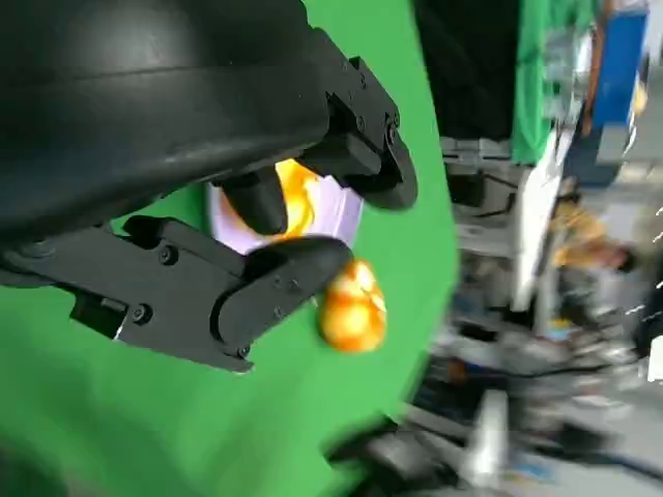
distance from camera to the plate seen at (337, 216): 42cm
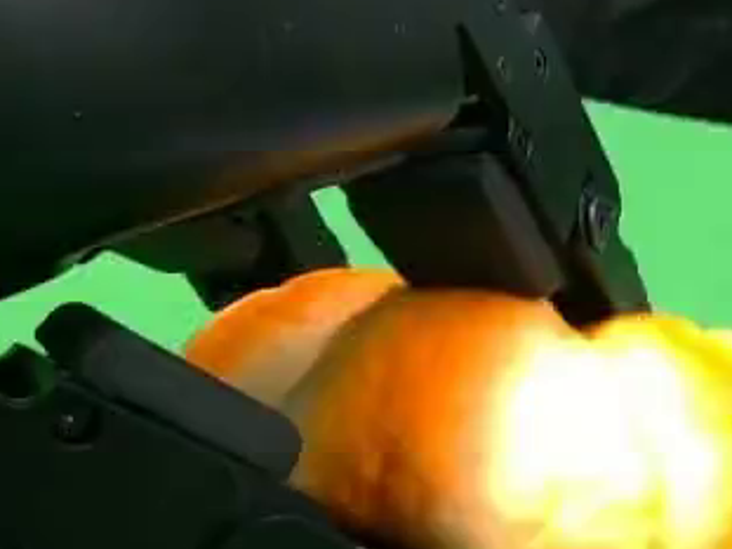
distance from camera to the bread seen at (599, 474): 11cm
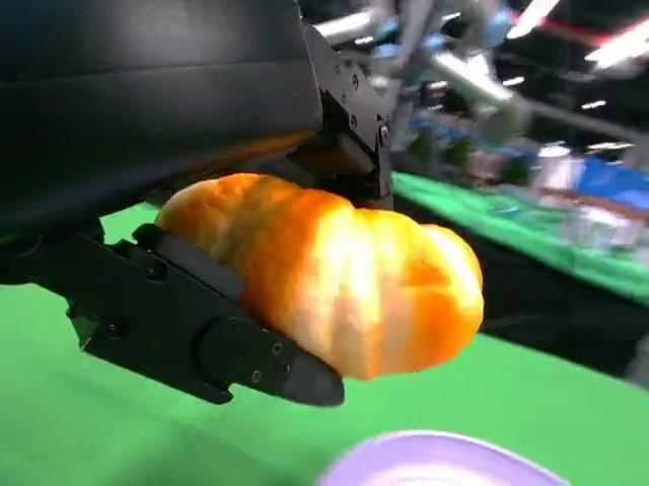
distance from camera to point (606, 117): 289cm
